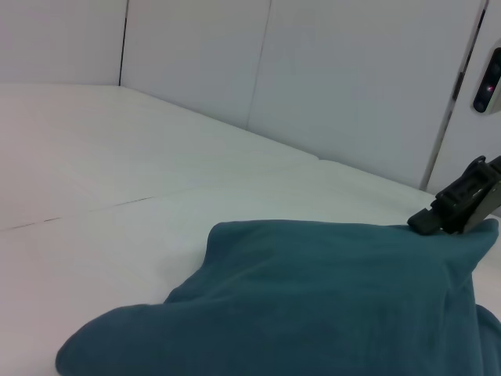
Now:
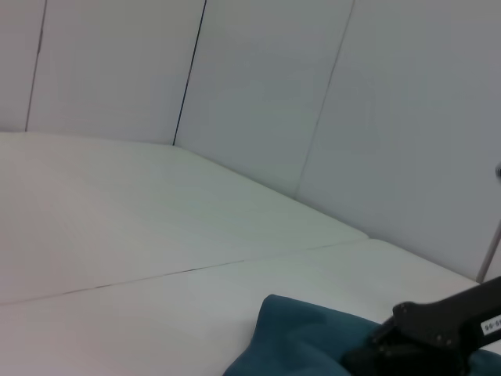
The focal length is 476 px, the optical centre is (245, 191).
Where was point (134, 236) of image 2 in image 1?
[82, 174]
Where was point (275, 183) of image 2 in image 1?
[226, 116]
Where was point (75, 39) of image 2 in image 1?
out of view
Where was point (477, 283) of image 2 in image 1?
[421, 190]
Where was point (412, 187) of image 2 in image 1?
[357, 106]
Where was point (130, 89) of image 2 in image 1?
[65, 29]
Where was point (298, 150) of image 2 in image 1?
[245, 80]
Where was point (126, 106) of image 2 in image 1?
[63, 48]
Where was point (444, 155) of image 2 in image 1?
[384, 71]
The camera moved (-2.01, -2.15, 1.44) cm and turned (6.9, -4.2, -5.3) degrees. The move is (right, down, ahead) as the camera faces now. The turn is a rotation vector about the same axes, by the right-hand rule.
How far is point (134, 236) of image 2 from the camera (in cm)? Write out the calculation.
Same point in image 1: (82, 174)
Lens distortion: small
With the camera's turn undone = (82, 174) rotated by (-6.9, 4.2, 5.3) degrees = (120, 218)
Disparity in y = 218 − 236 = -18 px
Pixels from centre = 218 − 191 = 27 px
Depth = (focal length × move down − pixels from centre × move ahead) ÷ disparity = (476 × (-2.15) − 27 × 1.44) ÷ (-18) = (-1023.4 − 38.88) ÷ (-18) = -1062.28 ÷ (-18) = 59.0 cm
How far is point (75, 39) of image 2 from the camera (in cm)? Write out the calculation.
Same point in image 1: out of view, so can't triangulate
Depth ≈ 93.4 cm
